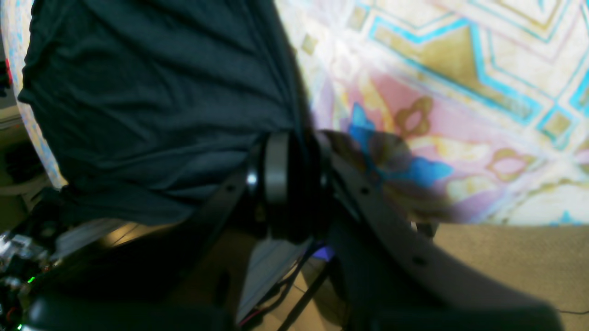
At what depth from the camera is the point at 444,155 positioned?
0.315ft

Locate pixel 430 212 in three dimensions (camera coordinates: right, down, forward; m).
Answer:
(0.058, 0.020, 0.108)

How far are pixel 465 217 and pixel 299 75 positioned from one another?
0.306ft

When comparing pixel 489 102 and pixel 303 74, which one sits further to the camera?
pixel 303 74

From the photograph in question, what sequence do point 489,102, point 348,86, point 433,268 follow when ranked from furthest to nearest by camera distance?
point 348,86
point 489,102
point 433,268

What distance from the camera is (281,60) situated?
0.116 metres

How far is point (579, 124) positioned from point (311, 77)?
92 mm

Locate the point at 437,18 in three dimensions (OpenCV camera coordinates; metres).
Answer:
(0.047, -0.048, 0.082)

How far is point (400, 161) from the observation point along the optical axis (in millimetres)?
106

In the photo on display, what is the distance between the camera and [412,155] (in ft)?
0.337

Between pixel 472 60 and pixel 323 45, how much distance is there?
0.055m

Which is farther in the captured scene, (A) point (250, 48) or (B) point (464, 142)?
(A) point (250, 48)

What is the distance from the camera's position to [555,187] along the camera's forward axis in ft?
0.268

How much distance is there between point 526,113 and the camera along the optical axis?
0.078 meters

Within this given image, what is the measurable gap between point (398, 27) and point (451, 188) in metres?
0.064

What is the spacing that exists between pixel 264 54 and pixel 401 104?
6.7 centimetres

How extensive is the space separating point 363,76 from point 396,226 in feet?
0.209

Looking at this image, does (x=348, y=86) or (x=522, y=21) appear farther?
(x=348, y=86)

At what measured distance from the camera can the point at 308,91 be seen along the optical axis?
117mm

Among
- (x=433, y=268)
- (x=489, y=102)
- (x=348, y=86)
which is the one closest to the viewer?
(x=433, y=268)

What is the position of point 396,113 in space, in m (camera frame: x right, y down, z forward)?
(0.041, -0.021, 0.100)

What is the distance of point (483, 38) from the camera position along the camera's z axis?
3.05 inches

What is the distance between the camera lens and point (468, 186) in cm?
9.6
